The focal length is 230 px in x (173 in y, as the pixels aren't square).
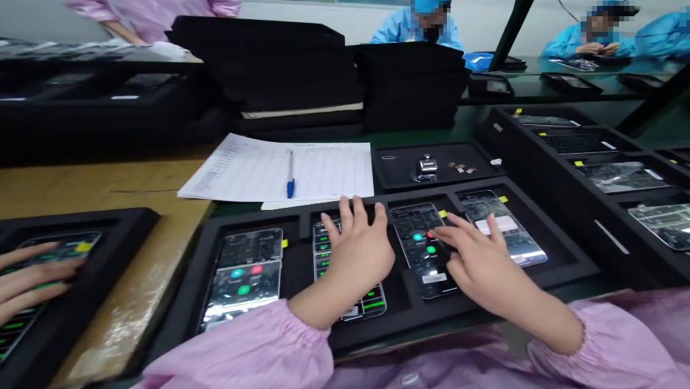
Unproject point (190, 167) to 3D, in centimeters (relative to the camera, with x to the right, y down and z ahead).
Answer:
(-28.5, -7.4, 52.7)

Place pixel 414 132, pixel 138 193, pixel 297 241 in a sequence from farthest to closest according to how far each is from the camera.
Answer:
pixel 414 132
pixel 138 193
pixel 297 241

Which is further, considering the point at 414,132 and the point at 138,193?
the point at 414,132

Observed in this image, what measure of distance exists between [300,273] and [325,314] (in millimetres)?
111

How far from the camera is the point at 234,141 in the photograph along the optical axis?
538mm

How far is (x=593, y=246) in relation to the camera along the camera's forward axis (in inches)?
10.95

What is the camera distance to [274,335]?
0.730ft

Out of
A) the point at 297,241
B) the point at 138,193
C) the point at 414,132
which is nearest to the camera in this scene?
the point at 297,241

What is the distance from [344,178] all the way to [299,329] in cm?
30.0

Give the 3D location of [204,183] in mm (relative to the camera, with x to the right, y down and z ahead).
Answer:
(-223, -28, 456)

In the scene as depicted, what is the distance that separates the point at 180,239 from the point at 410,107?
543 millimetres

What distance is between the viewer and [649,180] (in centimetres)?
28.4

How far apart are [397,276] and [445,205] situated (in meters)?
0.160

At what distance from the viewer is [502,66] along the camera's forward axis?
0.813m

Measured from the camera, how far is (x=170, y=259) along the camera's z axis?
0.379m

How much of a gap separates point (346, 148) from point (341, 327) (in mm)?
409

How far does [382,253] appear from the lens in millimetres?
275

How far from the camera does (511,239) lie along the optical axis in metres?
0.314

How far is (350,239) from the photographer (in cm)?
29.7

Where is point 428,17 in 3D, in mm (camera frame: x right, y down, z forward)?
(371, -1082, 902)

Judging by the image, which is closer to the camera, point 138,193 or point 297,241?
point 297,241

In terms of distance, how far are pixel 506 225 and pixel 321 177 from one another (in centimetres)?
33.9
